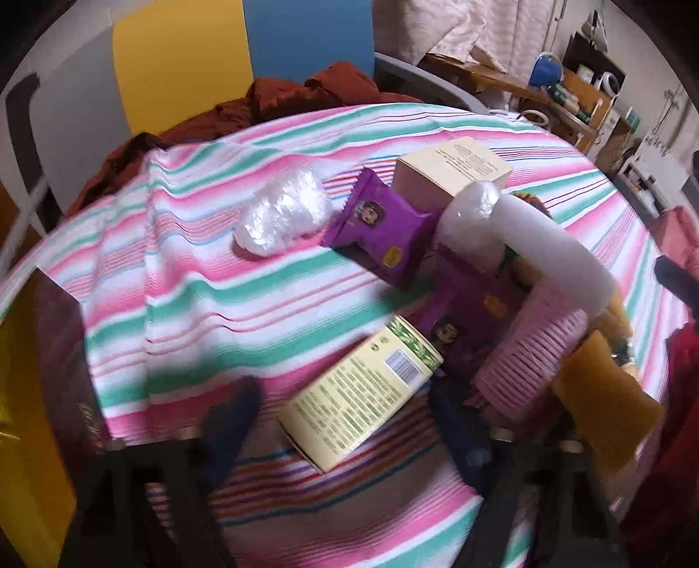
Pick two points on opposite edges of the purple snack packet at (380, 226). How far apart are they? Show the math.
Real size ≈ 5.6 cm
Endpoints: (344, 206), (424, 250)
Size in the image = √((424 - 344)² + (250 - 206)²) = 91 px
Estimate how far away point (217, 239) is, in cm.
17.4
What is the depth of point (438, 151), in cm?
15.9
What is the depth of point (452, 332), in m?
0.125
